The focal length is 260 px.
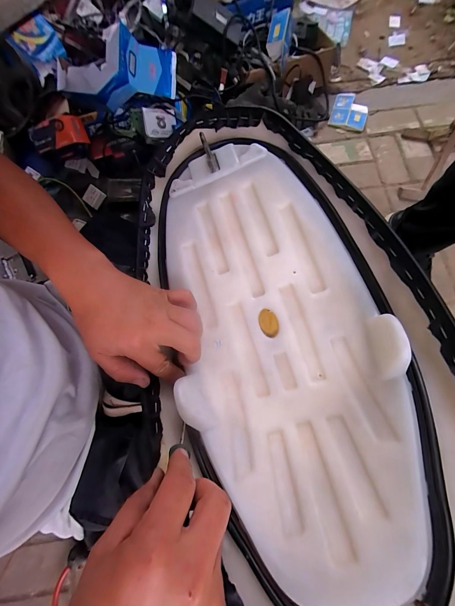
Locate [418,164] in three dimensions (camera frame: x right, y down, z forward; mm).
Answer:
(628, -454, 849)

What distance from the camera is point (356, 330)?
0.260 m

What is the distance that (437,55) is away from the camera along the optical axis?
3.188ft

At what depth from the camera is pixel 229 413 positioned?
0.905ft

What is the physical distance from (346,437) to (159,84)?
0.992 meters

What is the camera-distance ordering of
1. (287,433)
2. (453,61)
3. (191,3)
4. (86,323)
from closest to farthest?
(86,323), (287,433), (191,3), (453,61)

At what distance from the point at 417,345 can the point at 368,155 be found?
0.866 metres

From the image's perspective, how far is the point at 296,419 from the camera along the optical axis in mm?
264

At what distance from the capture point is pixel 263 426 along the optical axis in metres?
0.266

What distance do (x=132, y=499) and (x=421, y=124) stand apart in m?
1.277

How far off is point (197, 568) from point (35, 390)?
209 mm

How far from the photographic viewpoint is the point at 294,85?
88.4 cm

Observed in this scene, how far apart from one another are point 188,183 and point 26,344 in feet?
0.856

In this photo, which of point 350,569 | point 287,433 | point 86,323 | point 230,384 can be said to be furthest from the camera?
point 230,384

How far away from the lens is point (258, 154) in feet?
1.051

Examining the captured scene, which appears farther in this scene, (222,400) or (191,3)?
(191,3)

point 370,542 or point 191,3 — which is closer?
point 370,542

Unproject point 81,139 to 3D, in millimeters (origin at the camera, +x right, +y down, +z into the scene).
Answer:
(-437, -490, 772)

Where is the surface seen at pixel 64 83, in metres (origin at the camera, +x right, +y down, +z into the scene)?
(-0.462, -0.624, 0.732)

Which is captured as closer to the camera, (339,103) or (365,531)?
(365,531)

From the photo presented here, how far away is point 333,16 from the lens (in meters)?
1.103

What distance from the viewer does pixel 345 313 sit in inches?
10.45

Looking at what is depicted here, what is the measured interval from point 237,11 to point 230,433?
4.068 ft
